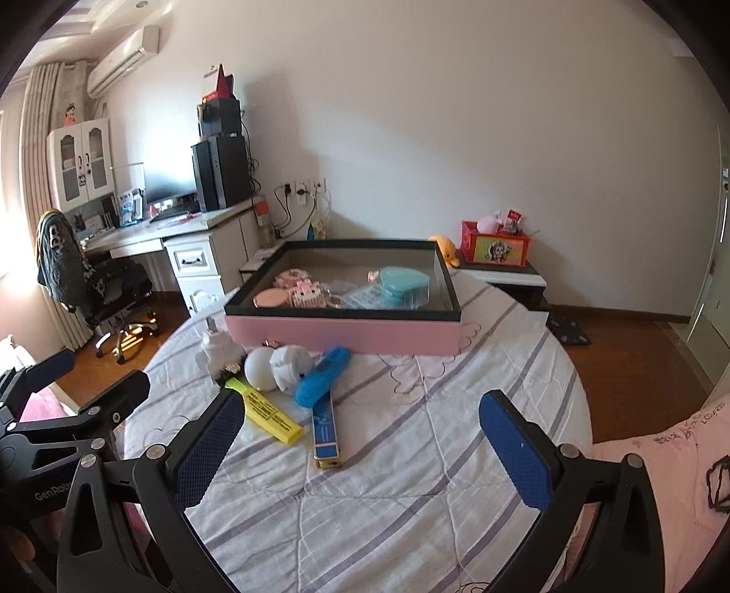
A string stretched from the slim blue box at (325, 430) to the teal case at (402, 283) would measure 18.1 cm.
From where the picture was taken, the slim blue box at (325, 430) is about 22.0 cm away.
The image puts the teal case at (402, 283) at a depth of 31.6 cm.
